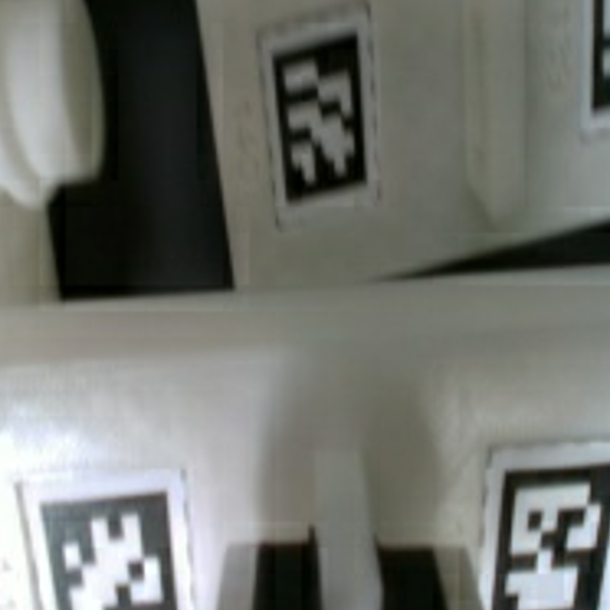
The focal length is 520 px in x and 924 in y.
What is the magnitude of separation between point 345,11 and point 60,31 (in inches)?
2.34

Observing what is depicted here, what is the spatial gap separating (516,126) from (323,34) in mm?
44

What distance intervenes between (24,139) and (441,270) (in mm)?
94

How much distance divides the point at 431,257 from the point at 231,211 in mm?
51

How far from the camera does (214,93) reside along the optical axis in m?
0.121

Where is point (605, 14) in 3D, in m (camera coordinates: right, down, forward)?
(0.069, -0.038, 0.120)

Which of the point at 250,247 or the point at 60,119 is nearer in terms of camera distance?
the point at 60,119

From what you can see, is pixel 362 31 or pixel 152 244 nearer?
pixel 362 31

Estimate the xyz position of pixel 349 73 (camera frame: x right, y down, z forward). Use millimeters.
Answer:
(10, -30, 121)

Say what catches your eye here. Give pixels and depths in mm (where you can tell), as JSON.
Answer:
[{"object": "rounded white knob", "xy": [18, 93], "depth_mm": 95}, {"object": "cabinet", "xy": [100, 437]}]

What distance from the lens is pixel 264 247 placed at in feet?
0.422

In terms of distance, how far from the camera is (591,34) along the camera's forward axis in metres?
0.121

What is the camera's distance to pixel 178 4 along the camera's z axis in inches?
5.01

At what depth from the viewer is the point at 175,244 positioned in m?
0.140

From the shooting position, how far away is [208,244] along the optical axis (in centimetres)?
14.0

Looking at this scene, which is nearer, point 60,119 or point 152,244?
point 60,119

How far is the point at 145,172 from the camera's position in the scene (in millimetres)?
136

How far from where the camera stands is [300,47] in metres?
0.120
